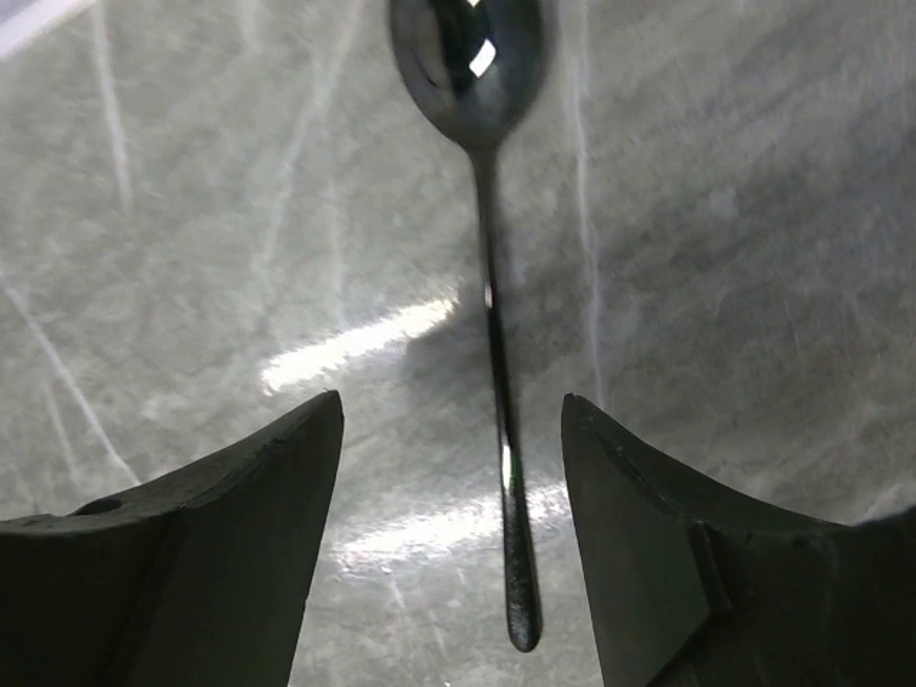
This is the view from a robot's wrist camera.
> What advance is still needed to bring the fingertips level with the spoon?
60 millimeters.
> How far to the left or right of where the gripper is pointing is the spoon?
Right 5 millimeters.
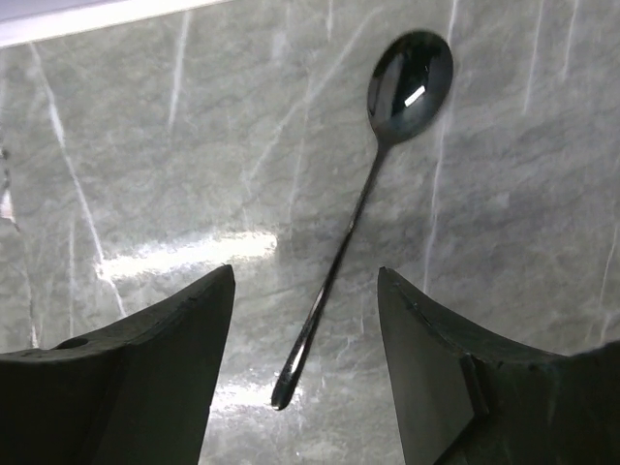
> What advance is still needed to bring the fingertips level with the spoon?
93 millimeters.
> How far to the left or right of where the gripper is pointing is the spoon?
Right 50 millimeters.
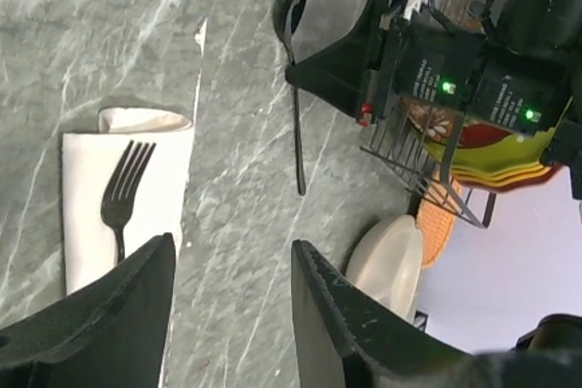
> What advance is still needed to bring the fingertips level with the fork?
127 millimeters.
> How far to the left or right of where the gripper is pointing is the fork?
Left 83 millimeters.
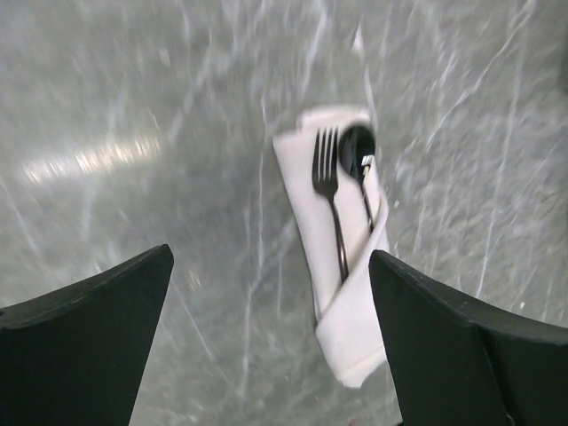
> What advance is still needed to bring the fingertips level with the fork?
152 millimeters.
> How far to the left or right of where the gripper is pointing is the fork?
Right 41 millimeters.
